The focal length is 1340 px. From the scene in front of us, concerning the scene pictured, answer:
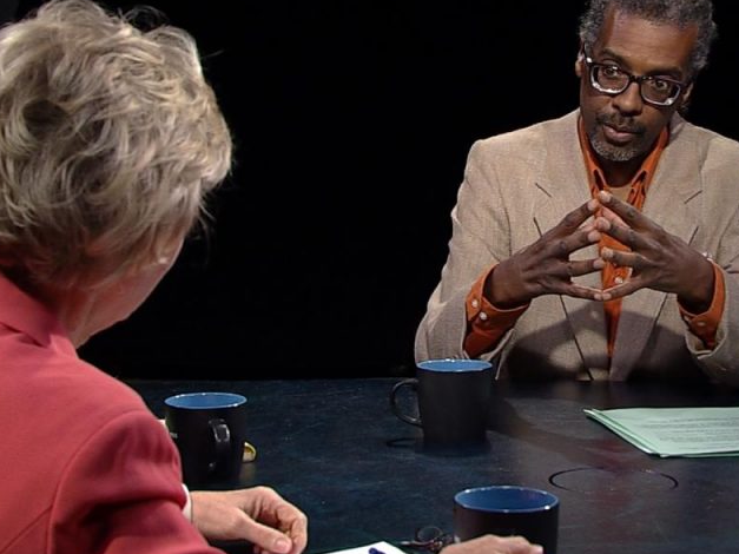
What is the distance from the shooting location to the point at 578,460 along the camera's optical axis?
183 centimetres

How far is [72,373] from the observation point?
104cm

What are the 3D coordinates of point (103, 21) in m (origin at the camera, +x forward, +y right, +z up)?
(1.15, -0.23, 0.22)

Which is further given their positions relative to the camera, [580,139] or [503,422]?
[580,139]

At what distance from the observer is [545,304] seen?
105 inches

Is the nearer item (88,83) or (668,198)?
(88,83)

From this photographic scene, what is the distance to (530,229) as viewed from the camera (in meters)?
2.71

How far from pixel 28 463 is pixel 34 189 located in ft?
0.73

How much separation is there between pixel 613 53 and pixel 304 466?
122 centimetres

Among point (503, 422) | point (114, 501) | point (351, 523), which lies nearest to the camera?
point (114, 501)

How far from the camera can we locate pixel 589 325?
8.69 ft

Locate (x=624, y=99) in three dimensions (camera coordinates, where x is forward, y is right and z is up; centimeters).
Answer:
(264, 50, 35)

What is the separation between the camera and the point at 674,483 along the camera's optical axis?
67.2 inches

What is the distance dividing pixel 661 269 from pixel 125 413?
1506mm

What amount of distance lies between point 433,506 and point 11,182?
2.48 feet

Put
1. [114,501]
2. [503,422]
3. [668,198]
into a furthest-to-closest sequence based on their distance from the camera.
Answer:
[668,198]
[503,422]
[114,501]

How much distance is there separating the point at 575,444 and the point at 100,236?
1.01 m

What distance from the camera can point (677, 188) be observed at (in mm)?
2719

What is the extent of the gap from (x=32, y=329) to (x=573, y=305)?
5.65 ft

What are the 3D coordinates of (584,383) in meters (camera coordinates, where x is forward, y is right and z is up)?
(2.41, 0.39, -0.19)

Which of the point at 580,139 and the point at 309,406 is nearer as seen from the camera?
the point at 309,406

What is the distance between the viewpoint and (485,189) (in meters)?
2.76

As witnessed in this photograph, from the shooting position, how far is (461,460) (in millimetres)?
1842
